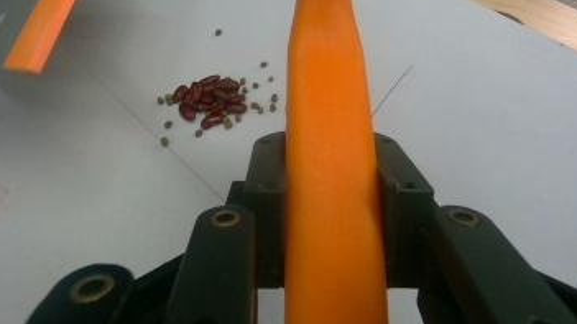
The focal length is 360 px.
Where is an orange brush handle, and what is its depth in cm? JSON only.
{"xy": [336, 260], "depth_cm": 7.6}
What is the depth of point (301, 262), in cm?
7.7
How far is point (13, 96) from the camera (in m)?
0.252
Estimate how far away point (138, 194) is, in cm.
21.4
